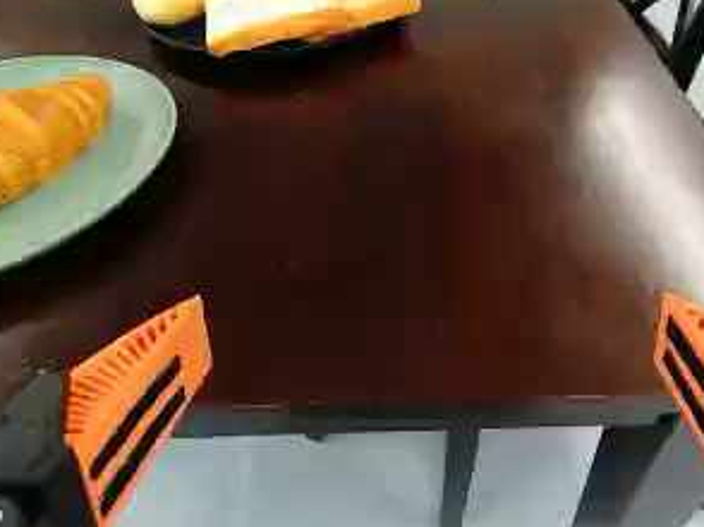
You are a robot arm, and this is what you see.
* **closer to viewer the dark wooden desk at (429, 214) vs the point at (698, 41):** The dark wooden desk at (429, 214)
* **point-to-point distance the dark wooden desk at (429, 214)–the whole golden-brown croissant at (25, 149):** 0.247 m
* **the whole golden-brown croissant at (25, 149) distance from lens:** 0.362 m
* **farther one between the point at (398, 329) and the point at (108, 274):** The point at (108, 274)
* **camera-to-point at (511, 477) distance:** 0.967 m
